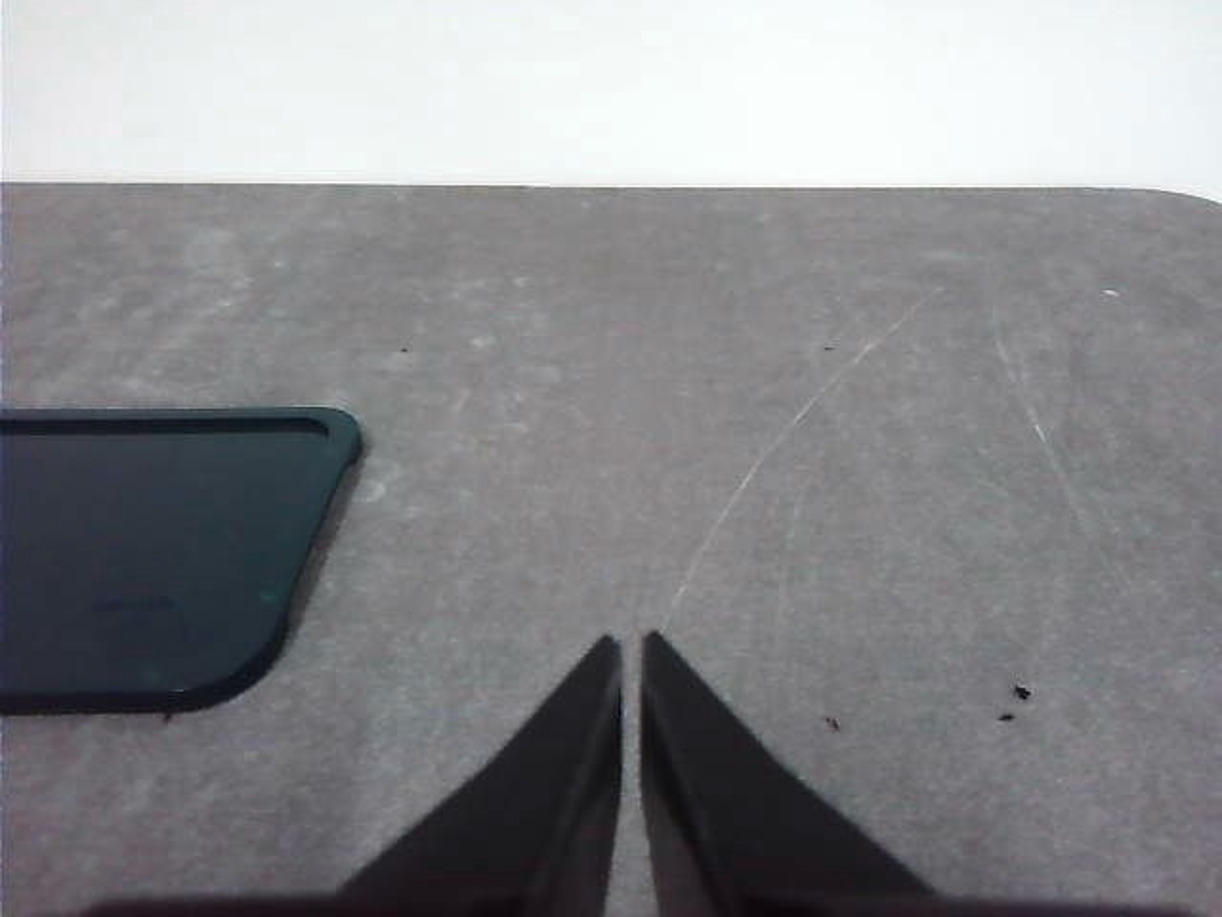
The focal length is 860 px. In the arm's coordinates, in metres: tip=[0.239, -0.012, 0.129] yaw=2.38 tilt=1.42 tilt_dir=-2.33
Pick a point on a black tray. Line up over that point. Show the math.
Black tray: at (144, 556)
Going straight down, the gripper lands: below the image
Offset right in the image: about -0.173 m
Offset up in the image: about 0.155 m
Image right, in the arm's axes = (cos(yaw), sin(yaw)) = (cos(2.38), sin(2.38)) = (-0.724, 0.690)
Image up, in the arm's axes = (-sin(yaw), cos(yaw)) = (-0.690, -0.724)
Move = offset right * image right + offset up * image up = -0.173 * (-0.724, 0.690) + 0.155 * (-0.690, -0.724) = (0.018, -0.232) m
New position = tip + move = (0.239, -0.012) + (0.018, -0.232) = (0.257, -0.244) m
Length of the move = sqrt(0.018^2 + (-0.232)^2) = 0.233 m
Lined up to begin with (within 0.02 m)? 0.233 >= 0.02, so no
